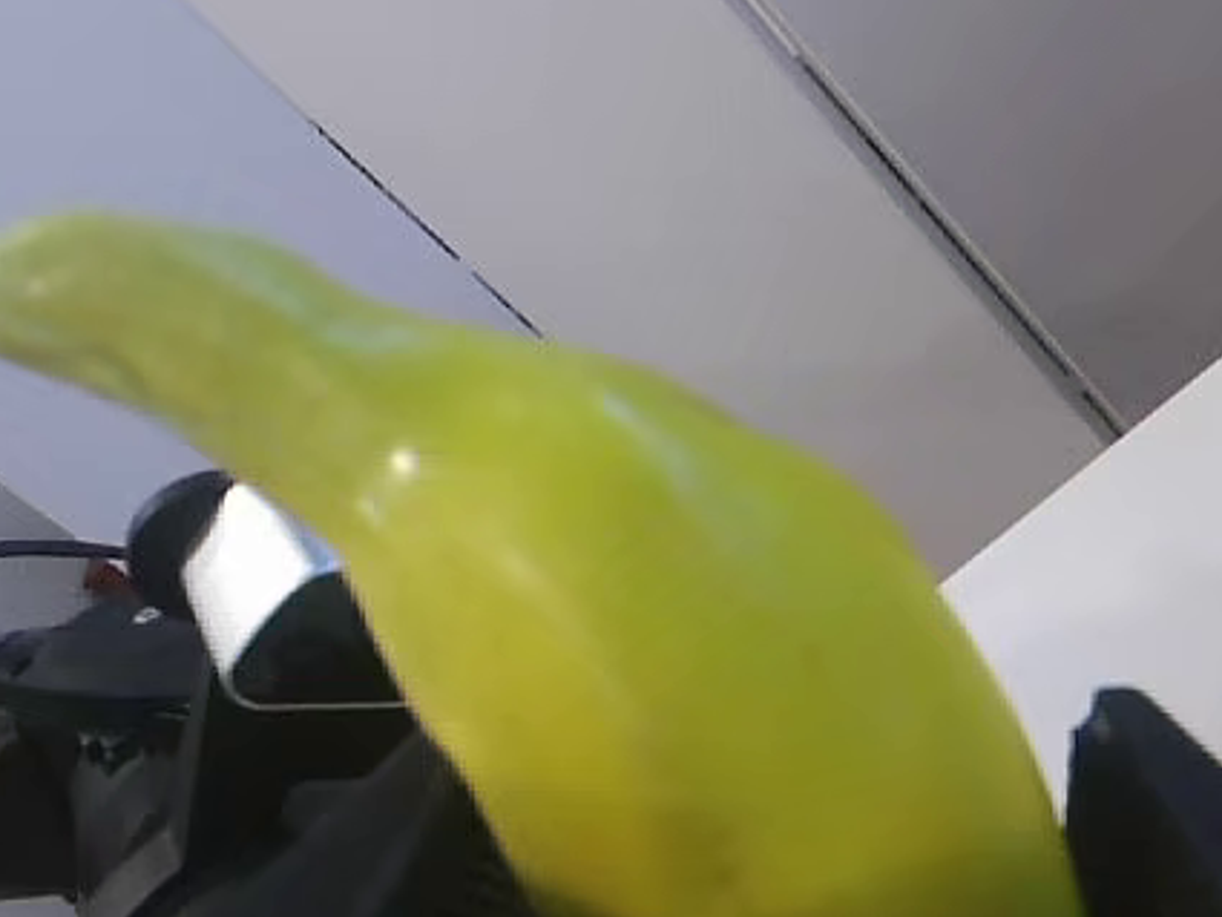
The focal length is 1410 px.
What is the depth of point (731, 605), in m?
0.093
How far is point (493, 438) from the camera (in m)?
0.098
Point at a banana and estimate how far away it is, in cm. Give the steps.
Position in the image: (705, 725)
Endpoints: (465, 780), (837, 477)
Apparent size = sqrt((837 - 465)^2 + (780 - 477)^2) = 480 px
Real size ≈ 3.4 cm
Distance = focal length * real size / apparent size = 1410 * 3.4 / 480 = 10.0 cm
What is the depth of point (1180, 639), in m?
0.649
